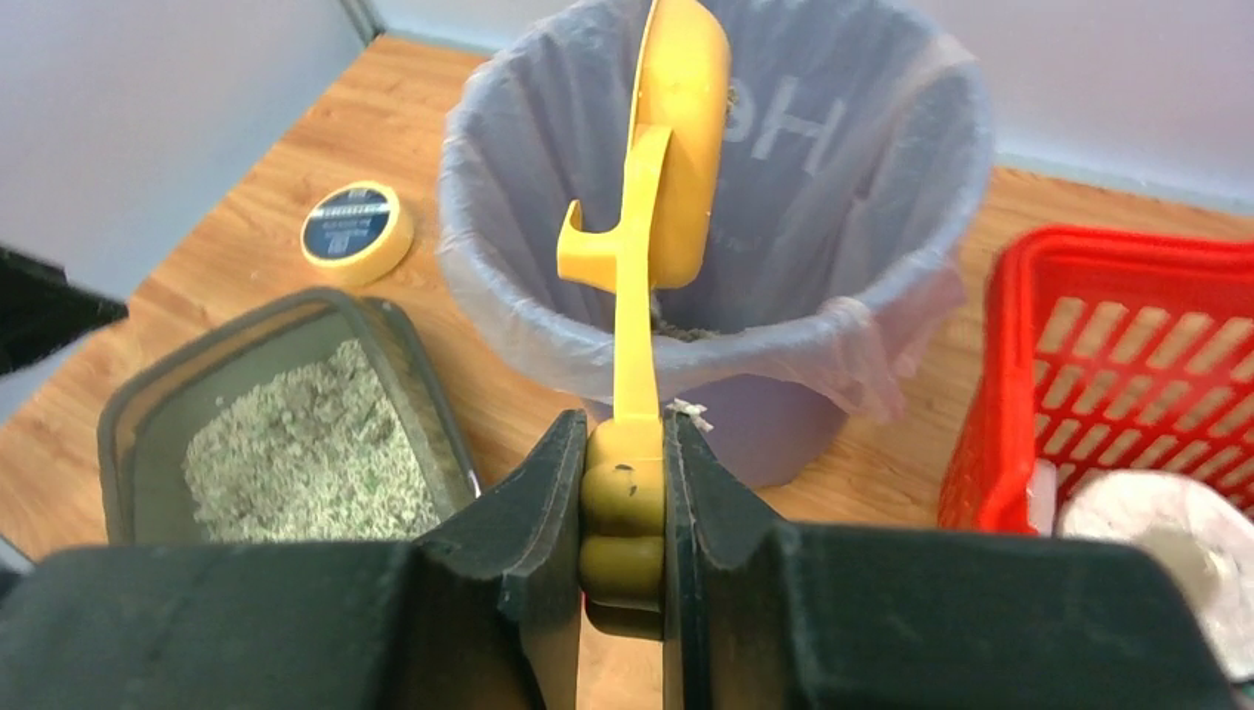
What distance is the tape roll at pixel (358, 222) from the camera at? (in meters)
0.634 m.
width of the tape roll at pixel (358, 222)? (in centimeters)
10.3 cm.
